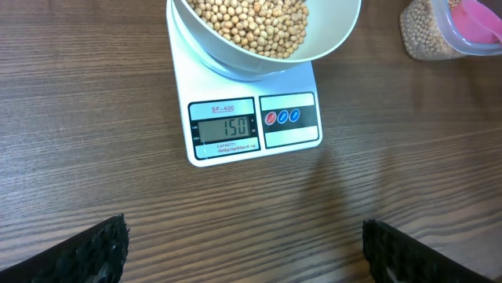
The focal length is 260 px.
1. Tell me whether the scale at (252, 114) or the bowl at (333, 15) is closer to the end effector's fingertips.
The scale is closer.
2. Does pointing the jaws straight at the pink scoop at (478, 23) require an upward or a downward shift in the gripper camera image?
Camera frame says up.
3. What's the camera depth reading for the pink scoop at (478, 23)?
Looks like 32.6 centimetres.
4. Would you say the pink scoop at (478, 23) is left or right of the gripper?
The answer is right.
